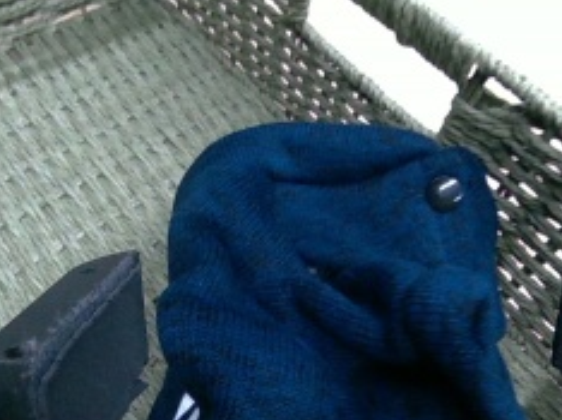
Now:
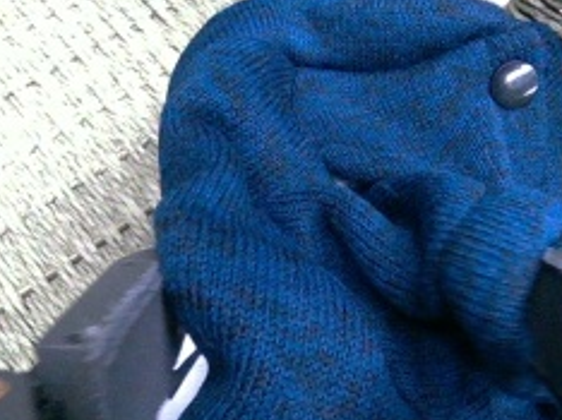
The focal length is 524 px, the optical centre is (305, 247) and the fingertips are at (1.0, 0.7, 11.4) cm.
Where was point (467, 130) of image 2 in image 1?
[409, 229]
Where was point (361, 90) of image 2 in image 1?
[326, 199]
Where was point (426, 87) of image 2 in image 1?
[376, 196]
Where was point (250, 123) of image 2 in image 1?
[238, 226]
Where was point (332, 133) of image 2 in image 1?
[304, 232]
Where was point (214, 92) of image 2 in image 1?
[210, 203]
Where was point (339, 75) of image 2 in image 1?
[309, 188]
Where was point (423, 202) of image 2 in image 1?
[380, 284]
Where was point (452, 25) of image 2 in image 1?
[393, 150]
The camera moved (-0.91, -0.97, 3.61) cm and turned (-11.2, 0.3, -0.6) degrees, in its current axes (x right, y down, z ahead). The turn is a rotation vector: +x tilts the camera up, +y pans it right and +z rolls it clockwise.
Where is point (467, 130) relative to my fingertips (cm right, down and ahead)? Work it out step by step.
Match in image 1: (409, 229)
Lens distortion: small
Corrected for the turn = (409, 229) rotated by (11.2, -0.3, 0.6) degrees = (410, 126)
Parallax in x = 410 - 467 = -57 px
Pixels from centre = 410 - 305 = 105 px
Depth = (focal length × move right - pixels from centre × move ahead) / parallax = (524 × (-0.91) - 105 × 3.61) / (-57) = (-476.84 - 379.05) / (-57) = -855.89 / (-57) = 15.0 cm
Right of the camera = (x - centre x) × depth / focal length = (467 - 305) × 15.0 / 524 = 4.6 cm
Down from the camera = (y - centre y) × depth / focal length = (130 - 247) × 15.0 / 524 = -3.3 cm
From the fingertips = (right, down, depth) - fingertips = (4.6, -3.3, 15.0) - (1.0, 0.7, 11.4) = (3.6, -4.0, 3.6) cm
If I closed now, would that point be between the fingertips? no
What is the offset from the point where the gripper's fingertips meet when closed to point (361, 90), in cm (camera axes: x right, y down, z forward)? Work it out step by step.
Match in image 1: (326, 199)
Lens distortion: small
Corrected for the turn = (326, 199) rotated by (11.2, -0.3, 0.6) degrees = (325, 93)
Parallax in x = 325 - 361 = -36 px
Pixels from centre = 325 - 305 = 20 px
Depth = (focal length × move right - pixels from centre × move ahead) / parallax = (524 × (-0.91) - 20 × 3.61) / (-36) = (-476.84 - 72.2) / (-36) = -549.04 / (-36) = 15.3 cm
Right of the camera = (x - centre x) × depth / focal length = (361 - 305) × 15.3 / 524 = 1.6 cm
Down from the camera = (y - centre y) × depth / focal length = (90 - 247) × 15.3 / 524 = -4.6 cm
From the fingertips = (right, down, depth) - fingertips = (1.6, -4.6, 15.3) - (1.0, 0.7, 11.4) = (0.6, -5.3, 3.9) cm
If I closed now, would that point be between the fingertips? no
